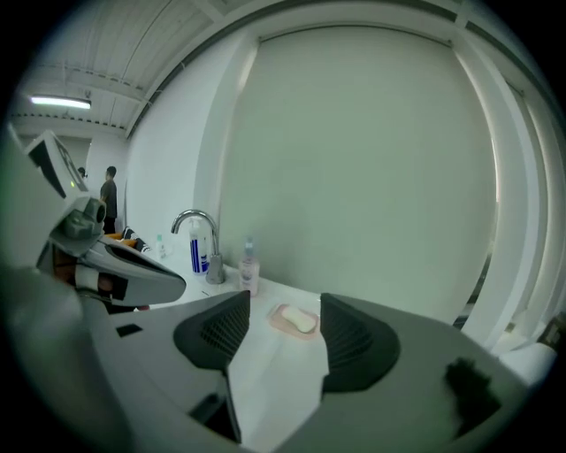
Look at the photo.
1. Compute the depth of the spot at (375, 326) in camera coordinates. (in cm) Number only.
4.5
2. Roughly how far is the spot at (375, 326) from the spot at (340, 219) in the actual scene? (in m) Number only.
0.505
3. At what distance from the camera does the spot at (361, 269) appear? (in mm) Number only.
493
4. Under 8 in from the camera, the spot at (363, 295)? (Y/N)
N
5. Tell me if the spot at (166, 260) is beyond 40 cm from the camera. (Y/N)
Y
